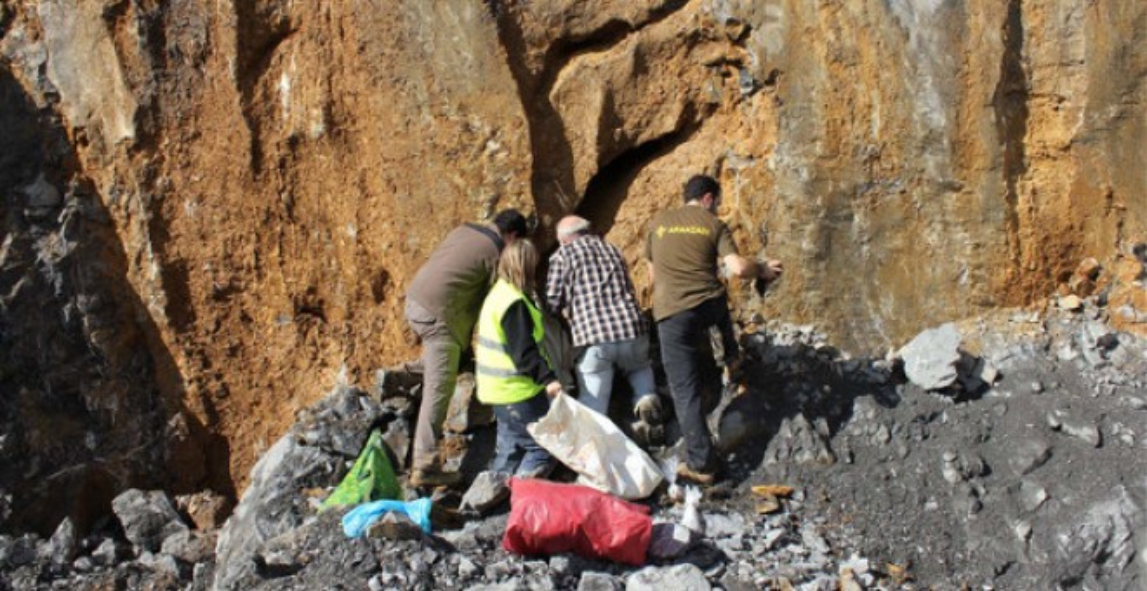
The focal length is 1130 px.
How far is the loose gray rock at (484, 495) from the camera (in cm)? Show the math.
Edges: (462, 494), (508, 494)
Actual size ≈ 23.0 cm
Apparent size = 508 − 462 = 46 px
Depth = focal length × actual size ÷ apparent size = 1130 × 23.0 ÷ 46 = 565.0 cm
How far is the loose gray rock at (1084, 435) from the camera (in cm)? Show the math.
Edges: (1061, 424), (1102, 443)
Actual size ≈ 22.6 cm
Apparent size = √((1102 − 1061)² + (443 − 424)²) = 45 px
Depth = focal length × actual size ÷ apparent size = 1130 × 22.6 ÷ 45 = 567.5 cm
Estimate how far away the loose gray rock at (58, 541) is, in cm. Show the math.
Edges: (71, 518), (43, 556)
Actual size ≈ 27.8 cm
Apparent size = √((71 − 43)² + (556 − 518)²) = 47 px
Depth = focal length × actual size ÷ apparent size = 1130 × 27.8 ÷ 47 = 668.4 cm
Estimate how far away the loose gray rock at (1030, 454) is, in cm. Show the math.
Edges: (1010, 466), (1048, 443)
Actual size ≈ 22.4 cm
Apparent size = √((1048 − 1010)² + (466 − 443)²) = 44 px
Depth = focal length × actual size ÷ apparent size = 1130 × 22.4 ÷ 44 = 575.3 cm
